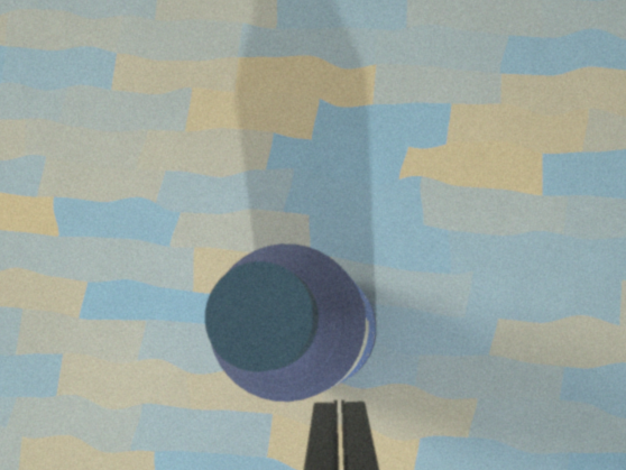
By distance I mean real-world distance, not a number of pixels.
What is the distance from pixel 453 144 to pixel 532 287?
0.076 metres

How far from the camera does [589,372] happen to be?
320 millimetres

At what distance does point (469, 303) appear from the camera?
331 mm

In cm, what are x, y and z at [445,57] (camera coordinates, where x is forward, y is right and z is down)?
(35.0, 6.4, -8.6)

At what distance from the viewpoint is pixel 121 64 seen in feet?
1.219

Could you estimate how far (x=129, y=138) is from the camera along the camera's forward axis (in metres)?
0.365

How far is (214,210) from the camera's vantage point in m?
0.353

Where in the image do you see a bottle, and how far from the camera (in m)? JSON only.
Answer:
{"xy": [285, 321], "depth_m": 0.198}

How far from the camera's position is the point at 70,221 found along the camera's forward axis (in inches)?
14.26

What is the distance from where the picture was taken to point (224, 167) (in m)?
0.356

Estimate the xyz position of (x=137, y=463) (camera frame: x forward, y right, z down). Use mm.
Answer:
(340, -81, 106)

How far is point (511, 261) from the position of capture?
1.088 ft
